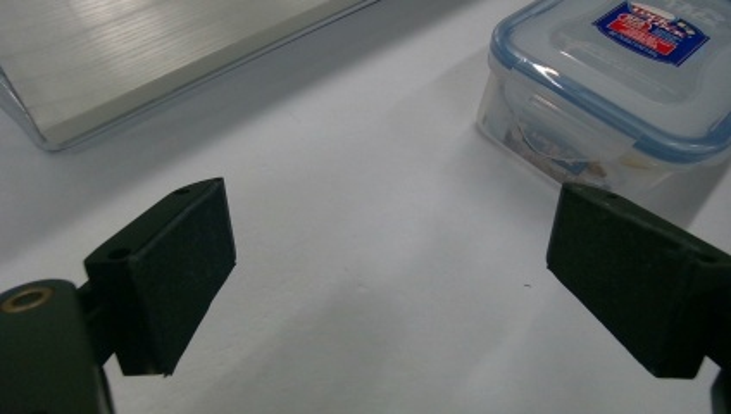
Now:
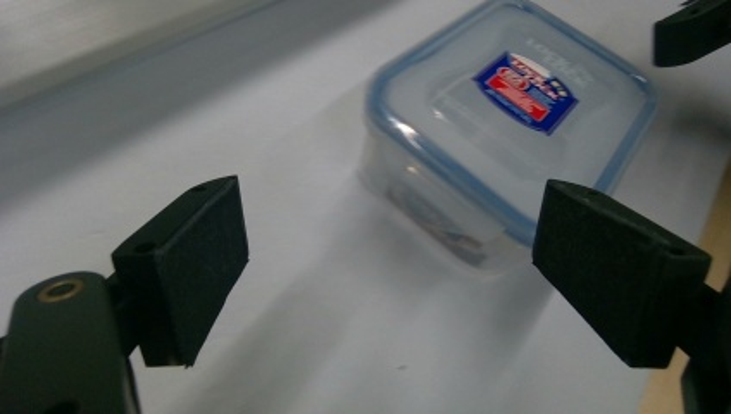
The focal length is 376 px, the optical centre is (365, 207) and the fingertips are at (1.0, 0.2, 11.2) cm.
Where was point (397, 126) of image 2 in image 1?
[523, 61]
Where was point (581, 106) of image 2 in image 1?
[713, 41]
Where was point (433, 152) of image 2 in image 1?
[560, 80]
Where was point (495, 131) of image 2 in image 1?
[621, 64]
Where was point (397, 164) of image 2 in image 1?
[520, 99]
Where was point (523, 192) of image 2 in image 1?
[656, 112]
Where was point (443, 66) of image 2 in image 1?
[563, 15]
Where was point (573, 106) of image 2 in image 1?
[703, 41]
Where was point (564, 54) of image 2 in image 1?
[690, 0]
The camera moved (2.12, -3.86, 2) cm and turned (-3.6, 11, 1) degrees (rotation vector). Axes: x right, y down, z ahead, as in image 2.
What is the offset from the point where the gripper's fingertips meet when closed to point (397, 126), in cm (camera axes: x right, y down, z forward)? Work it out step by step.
In image 1: (523, 61)
Lens distortion: small
With the camera's turn undone = (523, 61) rotated by (3.6, -11, -1) degrees = (444, 41)
Shift in y = 41 - 126 = -85 px
Pixels from centre = 41 - 207 = -166 px
Depth = (focal length * move down - pixels from centre * move ahead) / shift = (376 * (-3.86) - (-166) * 2) / (-85) = (-1451.36 - (-332)) / (-85) = -1119.36 / (-85) = 13.2 cm
Right of the camera = (x - centre x) * depth / focal length = (397 - 365) * 13.2 / 376 = 1.1 cm
Down from the camera = (y - centre y) * depth / focal length = (126 - 207) * 13.2 / 376 = -2.8 cm
Offset = (right, down, depth) - fingertips = (1.1, -2.8, 13.2) - (1.0, 0.2, 11.2) = (0.1, -3.0, 2.0) cm
Between the fingers? no
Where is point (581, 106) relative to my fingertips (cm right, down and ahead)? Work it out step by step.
In image 1: (713, 41)
Lens distortion: small
With the camera's turn undone = (713, 41) rotated by (3.6, -11, -1) degrees = (603, 33)
Shift in y = 33 - 106 = -73 px
Pixels from centre = 33 - 207 = -174 px
Depth = (focal length * move down - pixels from centre * move ahead) / shift = (376 * (-3.86) - (-174) * 2) / (-73) = (-1451.36 - (-348)) / (-73) = -1103.36 / (-73) = 15.1 cm
Right of the camera = (x - centre x) * depth / focal length = (581 - 365) * 15.1 / 376 = 8.7 cm
Down from the camera = (y - centre y) * depth / focal length = (106 - 207) * 15.1 / 376 = -4.1 cm
Offset = (right, down, depth) - fingertips = (8.7, -4.1, 15.1) - (1.0, 0.2, 11.2) = (7.7, -4.3, 3.9) cm
Between the fingers? no
